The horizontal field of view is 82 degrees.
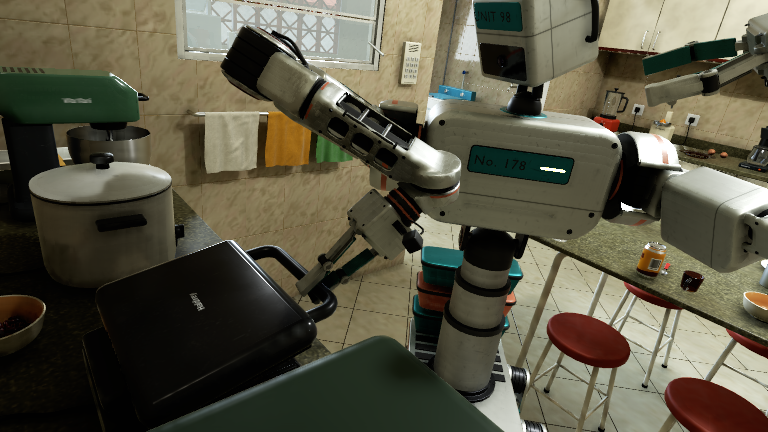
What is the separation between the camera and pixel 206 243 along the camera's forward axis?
3.594 feet

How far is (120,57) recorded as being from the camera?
1579 millimetres

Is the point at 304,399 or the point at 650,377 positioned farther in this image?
the point at 650,377

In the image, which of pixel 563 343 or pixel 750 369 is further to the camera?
pixel 750 369

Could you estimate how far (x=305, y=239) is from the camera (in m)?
2.42

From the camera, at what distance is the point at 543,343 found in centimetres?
238.0

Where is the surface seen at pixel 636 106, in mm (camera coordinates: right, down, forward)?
(2123, -921, 3716)

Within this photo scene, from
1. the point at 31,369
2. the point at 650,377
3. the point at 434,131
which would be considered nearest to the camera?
the point at 31,369

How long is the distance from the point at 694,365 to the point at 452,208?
86.60 inches

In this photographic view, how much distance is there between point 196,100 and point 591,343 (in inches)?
71.12

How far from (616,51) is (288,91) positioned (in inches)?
143.11

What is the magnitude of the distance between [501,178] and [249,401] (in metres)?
0.75

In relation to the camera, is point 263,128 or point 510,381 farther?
point 263,128

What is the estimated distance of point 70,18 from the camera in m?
1.45

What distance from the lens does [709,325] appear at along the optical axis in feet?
9.03

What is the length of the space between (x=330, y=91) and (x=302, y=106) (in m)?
0.05

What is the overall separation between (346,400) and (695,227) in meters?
0.79

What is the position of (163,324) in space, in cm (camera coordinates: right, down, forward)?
(-29.5, 14.5, 59.2)

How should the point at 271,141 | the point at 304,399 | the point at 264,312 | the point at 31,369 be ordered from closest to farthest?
the point at 304,399 < the point at 264,312 < the point at 31,369 < the point at 271,141

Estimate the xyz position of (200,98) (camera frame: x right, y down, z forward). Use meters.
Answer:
(-0.749, -0.479, 1.803)

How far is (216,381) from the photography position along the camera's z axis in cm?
52.0

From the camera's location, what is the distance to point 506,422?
112.5 centimetres

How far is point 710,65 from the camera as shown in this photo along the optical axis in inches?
129.84
